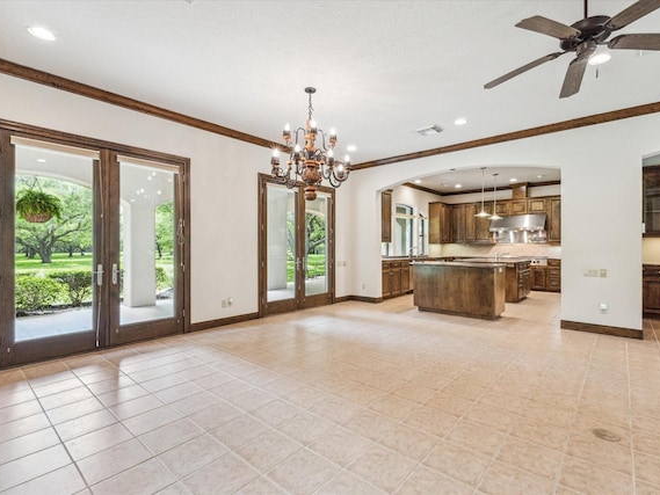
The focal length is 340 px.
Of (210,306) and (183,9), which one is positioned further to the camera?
(210,306)

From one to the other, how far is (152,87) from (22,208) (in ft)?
6.40

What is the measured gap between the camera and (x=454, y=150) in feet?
20.3

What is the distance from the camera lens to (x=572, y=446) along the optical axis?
2.12m

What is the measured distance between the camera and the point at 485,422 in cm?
244

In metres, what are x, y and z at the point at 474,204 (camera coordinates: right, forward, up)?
(4.58, 10.42, 1.35)

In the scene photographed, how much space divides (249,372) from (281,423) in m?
1.10

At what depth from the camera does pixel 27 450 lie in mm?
2239

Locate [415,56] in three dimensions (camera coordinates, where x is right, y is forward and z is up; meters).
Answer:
(0.85, 3.29, 1.89)

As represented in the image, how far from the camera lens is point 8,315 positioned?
3653 millimetres

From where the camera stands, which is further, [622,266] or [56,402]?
[622,266]

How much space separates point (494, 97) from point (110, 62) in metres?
4.38

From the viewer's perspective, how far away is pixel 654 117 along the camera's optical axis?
433 cm

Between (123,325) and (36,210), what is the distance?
1.66m

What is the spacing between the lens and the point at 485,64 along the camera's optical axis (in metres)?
3.40

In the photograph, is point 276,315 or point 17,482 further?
point 276,315

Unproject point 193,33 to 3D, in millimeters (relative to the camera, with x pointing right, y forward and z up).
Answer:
(-1199, 3001, 1887)

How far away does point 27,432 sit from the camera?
2.44 meters

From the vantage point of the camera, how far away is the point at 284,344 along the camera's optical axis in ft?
14.6

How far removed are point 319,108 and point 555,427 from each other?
4.25 metres

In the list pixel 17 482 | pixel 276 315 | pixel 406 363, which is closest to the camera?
pixel 17 482

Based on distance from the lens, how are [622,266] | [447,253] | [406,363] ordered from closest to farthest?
[406,363] < [622,266] < [447,253]

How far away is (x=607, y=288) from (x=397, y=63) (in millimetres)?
4314
